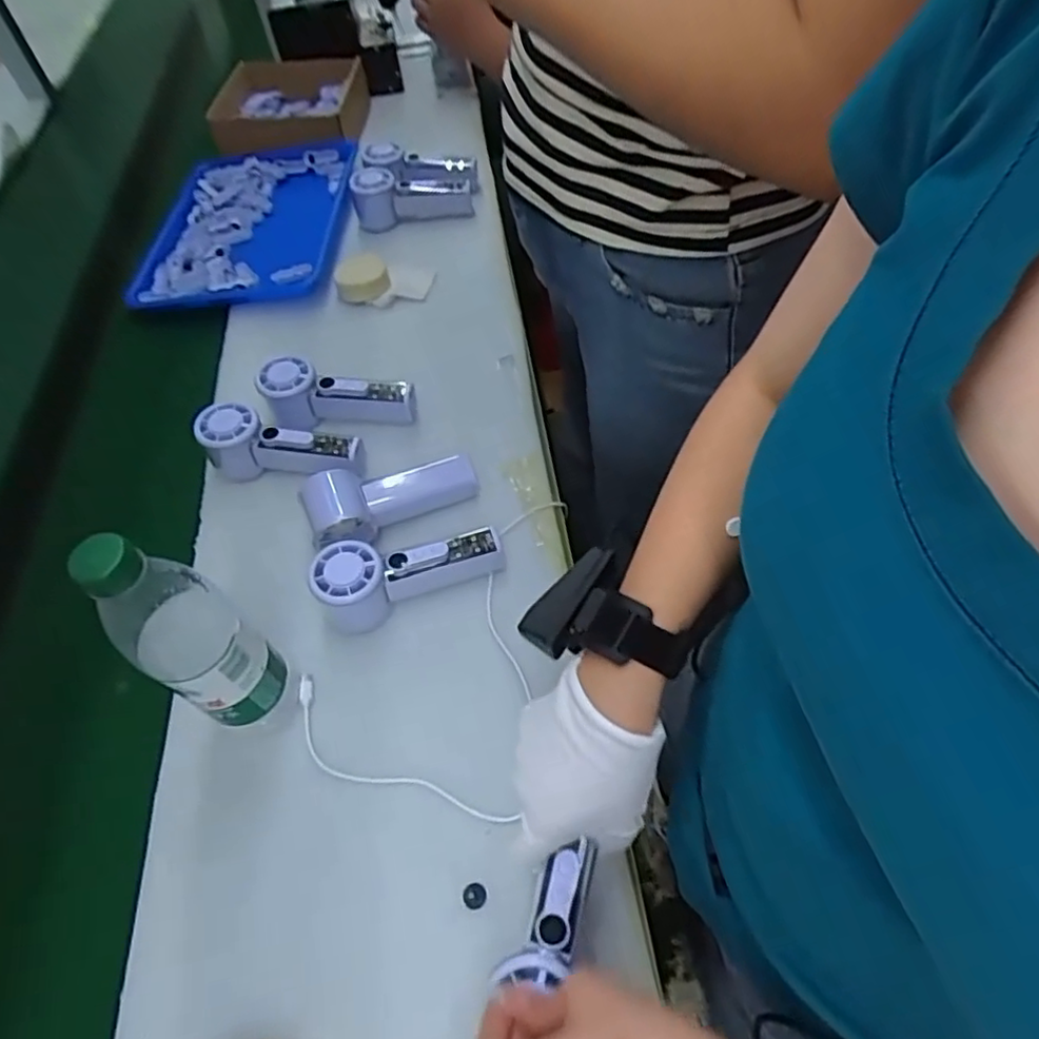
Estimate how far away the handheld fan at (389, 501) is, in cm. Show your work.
Opposite edges: (304, 511), (478, 491)
Actual span ≈ 15.7 cm
Span in pixels = √((478 - 304)² + (511 - 491)²) = 175 px
Focal length ≈ 680 px
Distance from the camera = focal length × actual span / span in pixels = 680 × 15.7 / 175 = 61.0 cm
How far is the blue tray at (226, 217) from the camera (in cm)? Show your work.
Opposite edges: (128, 306), (355, 148)
Actual span ≈ 36.6 cm
Span in pixels = √((355 - 128)² + (306 - 148)²) = 277 px
Distance from the camera = focal length × actual span / span in pixels = 680 × 36.6 / 277 = 89.8 cm
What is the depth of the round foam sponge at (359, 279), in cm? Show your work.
Opposite edges: (334, 279), (390, 279)
Actual span ≈ 6.7 cm
Span in pixels = 390 - 334 = 56 px
Distance from the camera = focal length × actual span / span in pixels = 680 × 6.7 / 56 = 81.4 cm
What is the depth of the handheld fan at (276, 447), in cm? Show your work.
Opposite edges: (197, 441), (361, 442)
Actual span ≈ 15.6 cm
Span in pixels = √((361 - 197)² + (442 - 441)²) = 164 px
Distance from the camera = focal length × actual span / span in pixels = 680 × 15.6 / 164 = 64.7 cm
